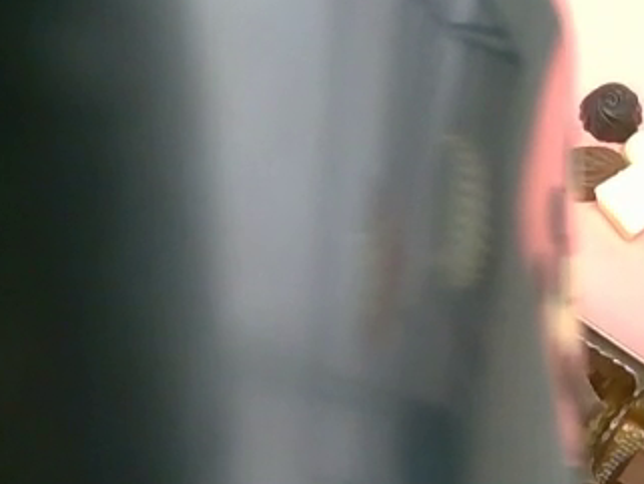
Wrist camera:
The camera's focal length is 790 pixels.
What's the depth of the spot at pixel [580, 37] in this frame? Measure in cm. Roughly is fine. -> roughly 39 cm
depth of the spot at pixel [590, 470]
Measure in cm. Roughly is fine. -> roughly 29 cm
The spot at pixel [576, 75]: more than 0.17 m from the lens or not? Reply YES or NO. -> YES
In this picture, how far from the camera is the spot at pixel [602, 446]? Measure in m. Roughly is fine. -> roughly 0.30 m
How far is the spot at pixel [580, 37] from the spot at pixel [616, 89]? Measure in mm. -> roughly 40 mm
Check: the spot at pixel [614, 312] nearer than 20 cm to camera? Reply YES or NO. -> NO
